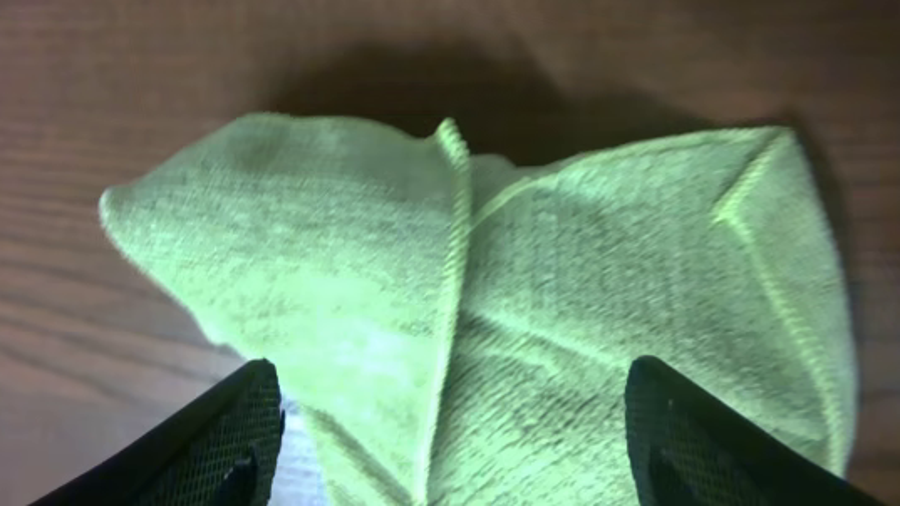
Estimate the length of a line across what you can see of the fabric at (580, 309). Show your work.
Actual size ~ 18.7 cm
Edges: (188, 309), (845, 309)
Size in the image = 845 - 188 = 657 px
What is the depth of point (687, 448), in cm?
7.2
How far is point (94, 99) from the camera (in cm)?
21.7
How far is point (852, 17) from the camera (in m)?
0.165
